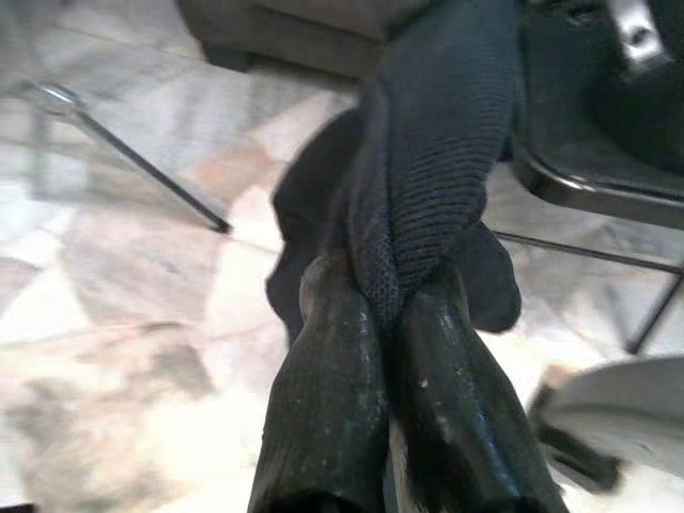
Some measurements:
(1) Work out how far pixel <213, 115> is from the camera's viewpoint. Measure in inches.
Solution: 39 inches
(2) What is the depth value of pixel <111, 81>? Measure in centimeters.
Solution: 101 centimeters
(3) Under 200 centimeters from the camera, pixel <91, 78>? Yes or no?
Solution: yes
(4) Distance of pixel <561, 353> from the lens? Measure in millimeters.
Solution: 813 millimeters
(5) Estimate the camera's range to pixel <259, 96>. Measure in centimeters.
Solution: 104 centimeters
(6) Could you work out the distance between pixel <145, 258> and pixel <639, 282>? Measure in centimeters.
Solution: 99 centimeters
